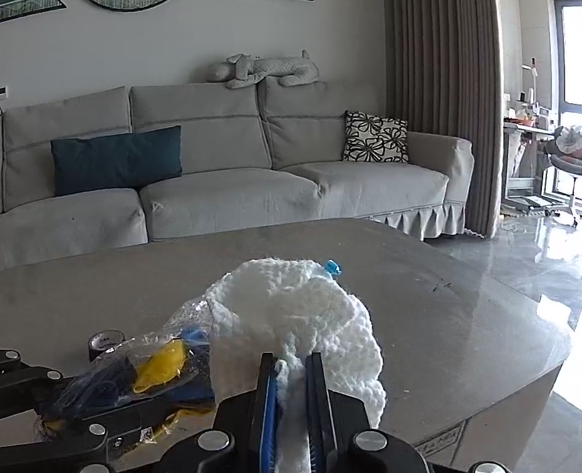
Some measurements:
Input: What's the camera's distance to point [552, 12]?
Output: It's 2.67 m away.
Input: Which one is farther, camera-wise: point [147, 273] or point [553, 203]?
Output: My answer is point [553, 203].
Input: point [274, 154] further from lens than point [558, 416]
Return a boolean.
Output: True
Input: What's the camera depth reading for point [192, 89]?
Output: It's roughly 1.94 m from the lens.
